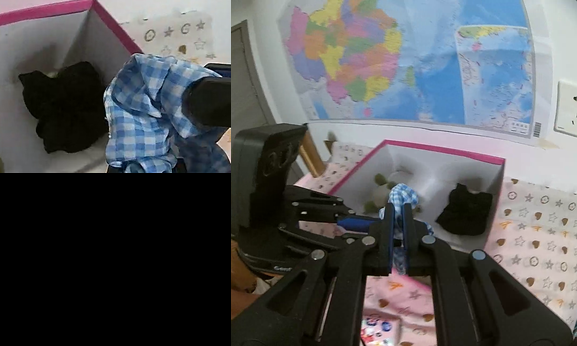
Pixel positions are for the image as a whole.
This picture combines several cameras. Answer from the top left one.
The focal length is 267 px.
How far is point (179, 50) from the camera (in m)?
0.45
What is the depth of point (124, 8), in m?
0.36
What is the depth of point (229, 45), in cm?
65.1
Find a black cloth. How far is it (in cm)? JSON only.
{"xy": [64, 112], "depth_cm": 25.8}
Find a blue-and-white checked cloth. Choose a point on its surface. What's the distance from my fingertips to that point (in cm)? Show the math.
Where the fingertips would meet: pixel (147, 167), depth ≈ 13.1 cm
Blue-and-white checked cloth: pixel (151, 114), depth ≈ 10.3 cm
Forward = object depth − fingertip depth = 10.3 − 13.1 = -2.8 cm
Right of the fingertips ≈ 0.2 cm
Down from the fingertips ≈ -2.8 cm
Distance = √(forward² + right² + down²) = √((-2.8)² + 0.2² + (-2.8)²) = 4.0 cm
